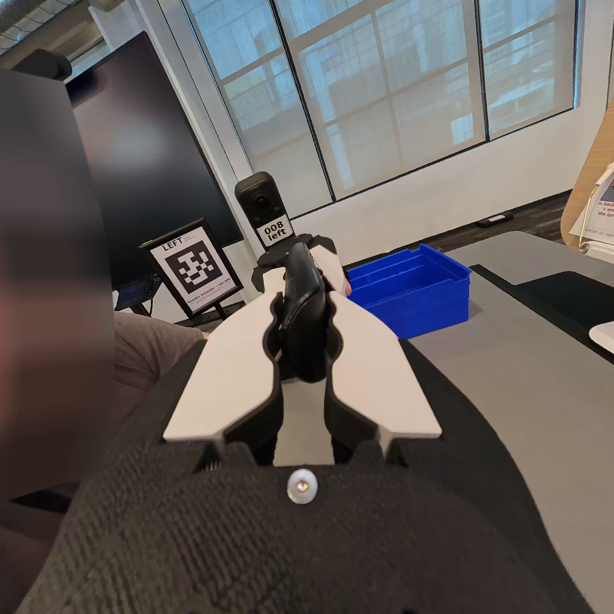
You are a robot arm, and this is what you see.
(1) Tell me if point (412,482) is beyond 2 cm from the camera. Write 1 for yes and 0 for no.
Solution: 1
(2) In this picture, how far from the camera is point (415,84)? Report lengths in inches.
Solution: 92.9 in
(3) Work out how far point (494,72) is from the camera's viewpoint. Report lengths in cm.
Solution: 228.4 cm
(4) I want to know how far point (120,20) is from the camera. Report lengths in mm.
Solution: 2034 mm
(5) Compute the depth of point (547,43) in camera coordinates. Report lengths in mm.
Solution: 2177 mm
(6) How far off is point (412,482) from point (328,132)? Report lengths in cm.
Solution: 307.7 cm
